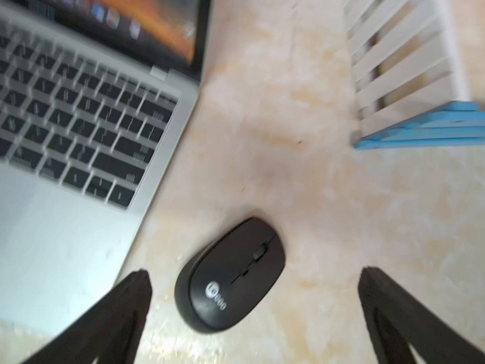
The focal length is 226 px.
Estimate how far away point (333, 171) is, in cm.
23.6
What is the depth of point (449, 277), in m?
0.241
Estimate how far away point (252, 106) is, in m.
0.230
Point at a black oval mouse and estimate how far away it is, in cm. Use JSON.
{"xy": [231, 278], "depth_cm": 17.6}
